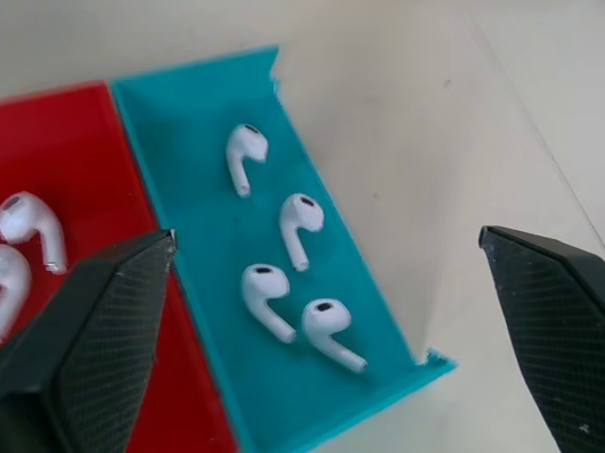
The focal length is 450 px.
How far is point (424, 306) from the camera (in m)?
0.213
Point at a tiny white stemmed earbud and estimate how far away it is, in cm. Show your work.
Location: (326, 318)
Endpoints: (319, 300), (341, 363)
Span in pixels = sqrt((341 - 319)^2 + (363 - 300)^2) = 67 px
Actual span: about 2.8 cm
Distance from the camera = focal length * actual span / span in pixels = 450 * 2.8 / 67 = 18.8 cm
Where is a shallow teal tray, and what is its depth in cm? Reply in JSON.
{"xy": [225, 229], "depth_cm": 21.5}
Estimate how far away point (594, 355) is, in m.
0.065
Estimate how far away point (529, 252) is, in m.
0.082
